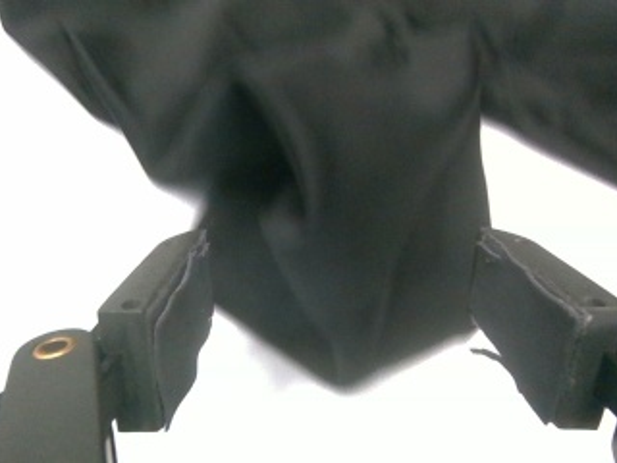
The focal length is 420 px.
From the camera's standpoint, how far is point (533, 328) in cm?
7.8

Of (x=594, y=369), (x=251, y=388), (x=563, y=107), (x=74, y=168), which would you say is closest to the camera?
(x=594, y=369)

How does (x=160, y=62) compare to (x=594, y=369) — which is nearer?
(x=594, y=369)

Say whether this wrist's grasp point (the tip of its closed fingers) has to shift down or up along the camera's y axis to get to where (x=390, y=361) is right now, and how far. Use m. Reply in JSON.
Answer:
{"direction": "down", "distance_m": 0.033}

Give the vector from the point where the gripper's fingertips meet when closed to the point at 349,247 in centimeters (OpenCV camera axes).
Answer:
(0.8, -0.1, 4.5)

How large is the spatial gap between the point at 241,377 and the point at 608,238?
0.168 metres

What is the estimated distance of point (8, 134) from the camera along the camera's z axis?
0.535 ft

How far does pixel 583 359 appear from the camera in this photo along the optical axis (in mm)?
69

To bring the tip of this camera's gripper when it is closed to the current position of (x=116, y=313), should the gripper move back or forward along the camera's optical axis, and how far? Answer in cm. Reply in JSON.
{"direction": "back", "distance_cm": 4.7}

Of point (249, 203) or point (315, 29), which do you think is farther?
point (315, 29)

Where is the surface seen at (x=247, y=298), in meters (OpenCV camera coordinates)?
(-0.020, 0.022, 0.138)

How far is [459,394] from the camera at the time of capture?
0.459 ft

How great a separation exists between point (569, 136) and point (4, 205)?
25.4 cm

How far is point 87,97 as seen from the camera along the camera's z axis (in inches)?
6.94

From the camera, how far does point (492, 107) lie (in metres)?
0.215

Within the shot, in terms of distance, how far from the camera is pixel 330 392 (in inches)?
4.85

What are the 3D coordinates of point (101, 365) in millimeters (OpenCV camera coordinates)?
(-32, 21, 64)

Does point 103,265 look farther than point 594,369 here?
Yes

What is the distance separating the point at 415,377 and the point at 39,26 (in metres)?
0.219

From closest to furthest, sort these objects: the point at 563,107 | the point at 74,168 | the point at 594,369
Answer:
the point at 594,369
the point at 74,168
the point at 563,107

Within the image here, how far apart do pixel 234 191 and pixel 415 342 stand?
0.086 m

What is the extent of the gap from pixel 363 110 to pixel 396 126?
0.016 metres

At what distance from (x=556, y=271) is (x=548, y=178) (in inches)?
5.42

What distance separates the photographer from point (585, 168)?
20.5cm

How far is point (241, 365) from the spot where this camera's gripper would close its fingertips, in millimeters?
50

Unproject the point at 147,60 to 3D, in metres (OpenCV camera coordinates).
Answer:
(-0.073, -0.077, 0.187)

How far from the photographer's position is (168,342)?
7.4 centimetres
